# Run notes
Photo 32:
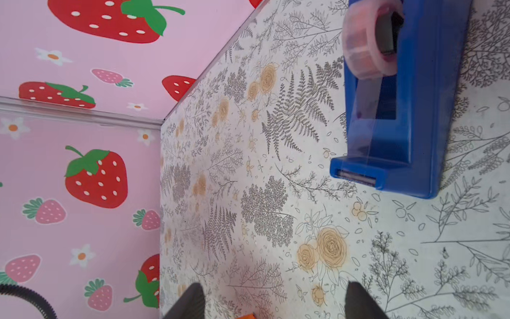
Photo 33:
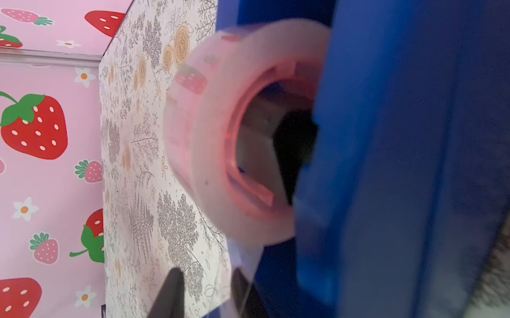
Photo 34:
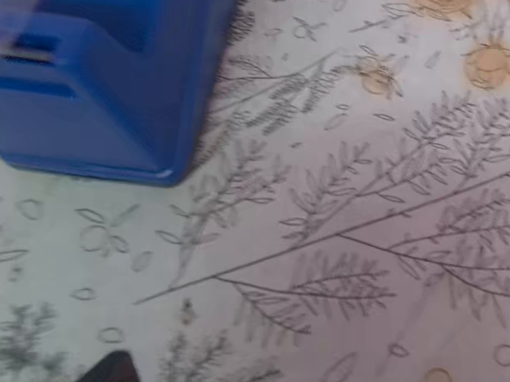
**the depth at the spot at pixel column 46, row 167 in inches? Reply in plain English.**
Close to 7.8 in.

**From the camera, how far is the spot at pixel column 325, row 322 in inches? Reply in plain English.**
That's 6.9 in.

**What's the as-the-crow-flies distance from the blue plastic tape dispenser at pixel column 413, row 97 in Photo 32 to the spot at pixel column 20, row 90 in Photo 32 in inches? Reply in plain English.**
They're about 36.7 in apart.

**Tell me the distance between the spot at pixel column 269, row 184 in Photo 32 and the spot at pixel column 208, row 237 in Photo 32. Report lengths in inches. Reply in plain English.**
It comes to 9.4 in.

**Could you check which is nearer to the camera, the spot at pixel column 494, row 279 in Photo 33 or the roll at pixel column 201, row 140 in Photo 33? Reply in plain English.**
Closer: the roll at pixel column 201, row 140 in Photo 33

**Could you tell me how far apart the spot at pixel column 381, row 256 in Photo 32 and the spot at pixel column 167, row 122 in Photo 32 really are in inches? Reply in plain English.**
Somewhere around 30.4 in.

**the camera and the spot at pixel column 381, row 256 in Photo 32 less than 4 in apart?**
no

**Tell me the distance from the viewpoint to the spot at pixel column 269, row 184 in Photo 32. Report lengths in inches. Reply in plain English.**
The camera is 14.0 in from the spot at pixel column 269, row 184 in Photo 32.

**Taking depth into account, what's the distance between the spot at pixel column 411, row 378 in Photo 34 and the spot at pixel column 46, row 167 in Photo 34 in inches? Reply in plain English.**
Estimated: 5.3 in.

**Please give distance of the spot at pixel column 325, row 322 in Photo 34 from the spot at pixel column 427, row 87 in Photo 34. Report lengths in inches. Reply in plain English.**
Looks like 3.5 in.

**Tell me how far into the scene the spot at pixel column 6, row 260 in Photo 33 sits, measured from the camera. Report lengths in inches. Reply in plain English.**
Looks like 28.0 in.

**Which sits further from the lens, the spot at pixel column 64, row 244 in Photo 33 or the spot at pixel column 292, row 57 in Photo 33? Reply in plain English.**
The spot at pixel column 64, row 244 in Photo 33 is deeper.

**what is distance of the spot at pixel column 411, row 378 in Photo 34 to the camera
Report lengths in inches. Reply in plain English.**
6.6 in, roughly.

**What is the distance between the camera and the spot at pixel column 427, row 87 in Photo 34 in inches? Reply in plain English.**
Roughly 7.6 in.

